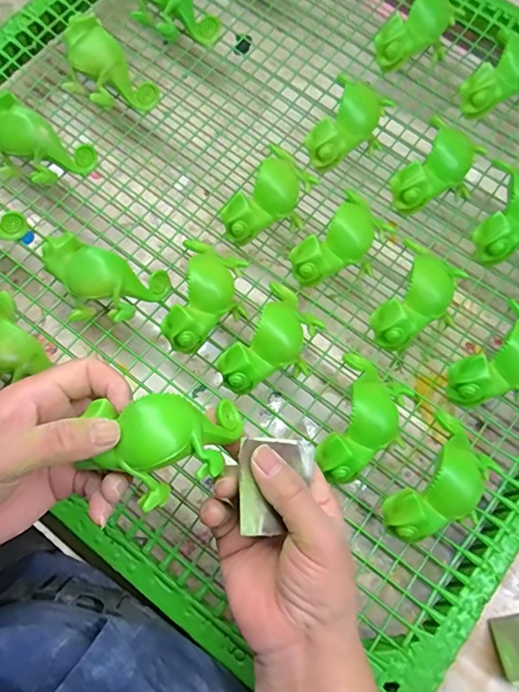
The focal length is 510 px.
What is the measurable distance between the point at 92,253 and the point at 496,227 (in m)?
0.311

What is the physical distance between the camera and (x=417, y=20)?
462 mm

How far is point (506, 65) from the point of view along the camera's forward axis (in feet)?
1.478

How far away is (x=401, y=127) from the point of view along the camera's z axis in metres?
0.478

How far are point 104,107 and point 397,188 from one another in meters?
0.264

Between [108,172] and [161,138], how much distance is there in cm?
5.8

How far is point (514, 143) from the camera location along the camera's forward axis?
47.6 cm

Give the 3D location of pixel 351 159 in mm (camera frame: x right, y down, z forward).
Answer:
(79, -165, 464)

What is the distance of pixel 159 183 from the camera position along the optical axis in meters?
0.452

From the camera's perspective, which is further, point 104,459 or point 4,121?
point 4,121

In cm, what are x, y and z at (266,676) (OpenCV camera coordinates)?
(0.2, 17.5, 26.0)

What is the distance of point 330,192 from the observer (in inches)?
18.04

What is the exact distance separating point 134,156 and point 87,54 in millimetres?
87

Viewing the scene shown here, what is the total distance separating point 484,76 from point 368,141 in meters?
0.106

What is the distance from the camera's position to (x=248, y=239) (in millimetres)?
422

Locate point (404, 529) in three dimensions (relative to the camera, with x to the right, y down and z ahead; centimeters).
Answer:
(9.5, 12.3, 33.6)

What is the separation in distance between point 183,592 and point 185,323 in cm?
19.0

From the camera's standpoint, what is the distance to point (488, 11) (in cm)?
50.8

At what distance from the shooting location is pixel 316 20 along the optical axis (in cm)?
50.6
